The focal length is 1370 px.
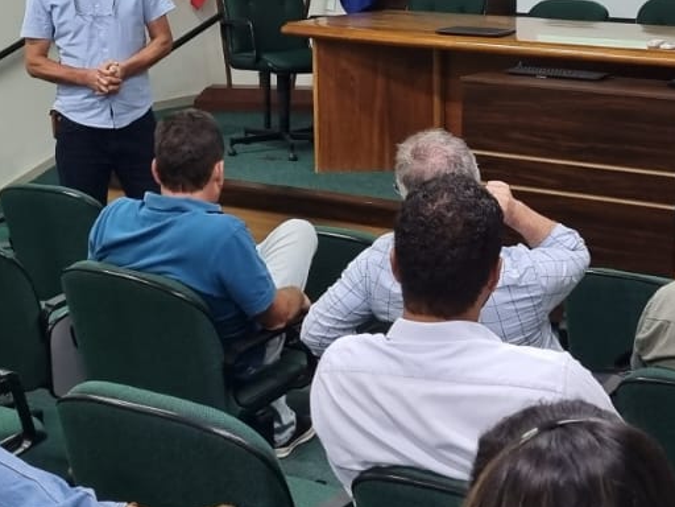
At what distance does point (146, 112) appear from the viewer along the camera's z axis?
5.08m

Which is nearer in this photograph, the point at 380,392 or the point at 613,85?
the point at 380,392

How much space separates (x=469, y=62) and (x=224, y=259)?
3.11 metres

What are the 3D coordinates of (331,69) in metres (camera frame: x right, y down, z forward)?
(-0.02, -0.84, 6.18)

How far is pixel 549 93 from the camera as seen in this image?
5224mm

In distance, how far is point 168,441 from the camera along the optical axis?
2.24 meters

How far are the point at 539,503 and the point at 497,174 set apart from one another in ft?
14.7

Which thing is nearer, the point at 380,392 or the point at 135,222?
the point at 380,392

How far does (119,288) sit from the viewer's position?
10.1 ft

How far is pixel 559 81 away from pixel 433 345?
10.7 ft

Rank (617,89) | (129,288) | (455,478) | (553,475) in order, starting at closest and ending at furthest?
(553,475) → (455,478) → (129,288) → (617,89)

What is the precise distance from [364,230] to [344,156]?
2.10 feet

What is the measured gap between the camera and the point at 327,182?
243 inches

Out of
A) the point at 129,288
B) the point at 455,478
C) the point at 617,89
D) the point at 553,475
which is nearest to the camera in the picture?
the point at 553,475

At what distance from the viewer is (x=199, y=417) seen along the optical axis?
221 centimetres

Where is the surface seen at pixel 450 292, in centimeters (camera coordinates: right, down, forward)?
(18, 6, 216)

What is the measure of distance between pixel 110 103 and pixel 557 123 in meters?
1.68

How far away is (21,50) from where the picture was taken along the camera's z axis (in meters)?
7.39

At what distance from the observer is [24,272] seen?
10.7ft

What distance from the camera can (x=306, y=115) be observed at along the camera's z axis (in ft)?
26.2

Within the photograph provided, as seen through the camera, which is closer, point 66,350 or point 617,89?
point 66,350

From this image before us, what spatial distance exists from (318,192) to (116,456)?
367 centimetres

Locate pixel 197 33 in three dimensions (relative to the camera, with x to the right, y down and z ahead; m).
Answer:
(-0.84, -1.33, 8.33)
